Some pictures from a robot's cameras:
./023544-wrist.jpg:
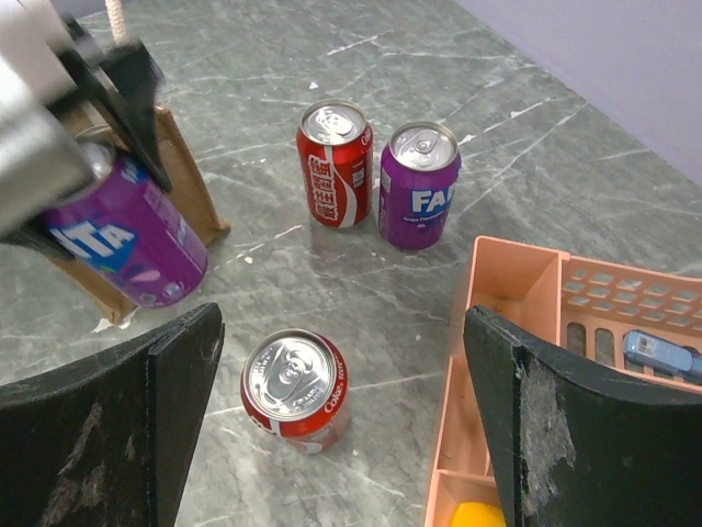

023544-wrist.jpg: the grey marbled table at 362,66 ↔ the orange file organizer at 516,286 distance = 36.3 cm
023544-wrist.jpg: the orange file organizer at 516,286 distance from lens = 37.0 cm
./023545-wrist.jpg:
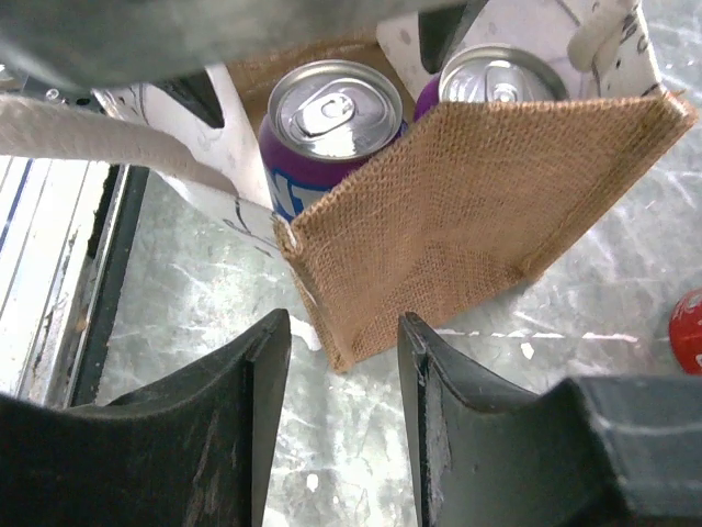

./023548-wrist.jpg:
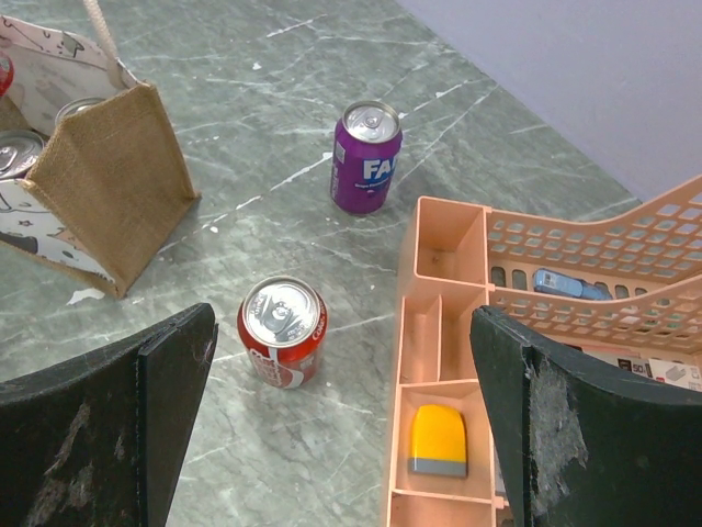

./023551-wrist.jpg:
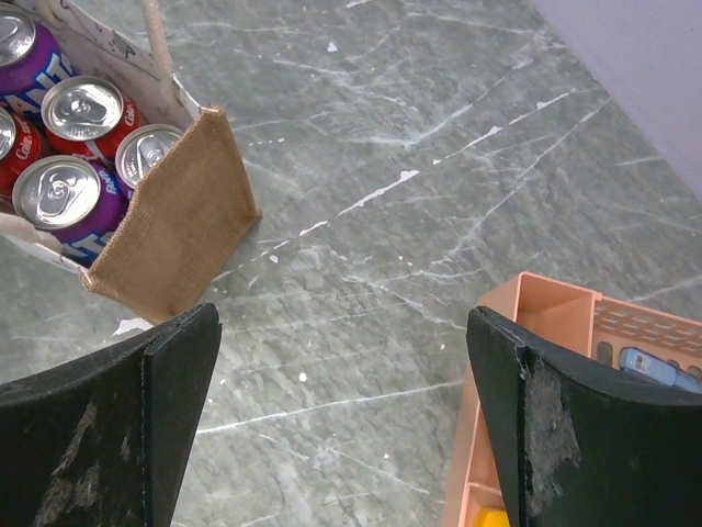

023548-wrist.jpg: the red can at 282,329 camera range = 29.7 cm
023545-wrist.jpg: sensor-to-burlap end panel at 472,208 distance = 17.5 cm
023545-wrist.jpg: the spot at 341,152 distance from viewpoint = 16.8 cm
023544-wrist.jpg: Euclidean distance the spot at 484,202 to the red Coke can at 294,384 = 29.7 cm
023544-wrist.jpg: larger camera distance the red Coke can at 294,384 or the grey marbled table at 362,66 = The grey marbled table
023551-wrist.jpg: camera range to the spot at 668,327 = 36.6 cm
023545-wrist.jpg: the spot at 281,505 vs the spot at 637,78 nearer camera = The spot at 637,78
